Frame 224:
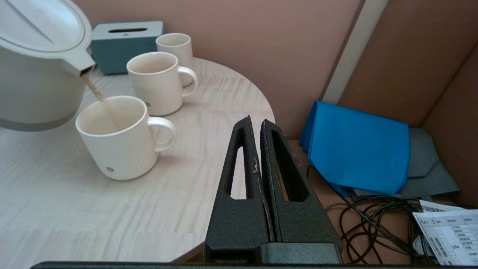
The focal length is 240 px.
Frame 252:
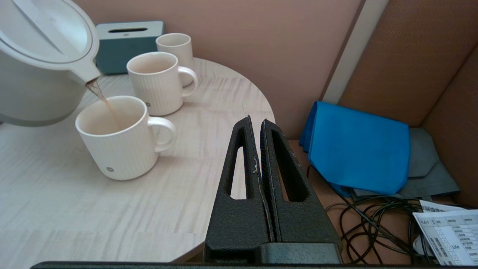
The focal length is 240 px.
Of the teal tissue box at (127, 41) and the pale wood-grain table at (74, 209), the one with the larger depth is the teal tissue box.
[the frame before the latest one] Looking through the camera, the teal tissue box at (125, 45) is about 561 mm away.
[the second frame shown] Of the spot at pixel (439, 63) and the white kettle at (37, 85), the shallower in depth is the white kettle at (37, 85).
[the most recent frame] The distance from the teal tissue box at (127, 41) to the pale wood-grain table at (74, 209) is 396 mm.
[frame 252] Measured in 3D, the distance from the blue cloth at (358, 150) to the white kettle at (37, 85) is 729 mm.
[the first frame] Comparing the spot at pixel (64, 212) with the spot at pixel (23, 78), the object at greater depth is the spot at pixel (64, 212).
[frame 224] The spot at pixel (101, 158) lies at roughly 329 mm from the camera.
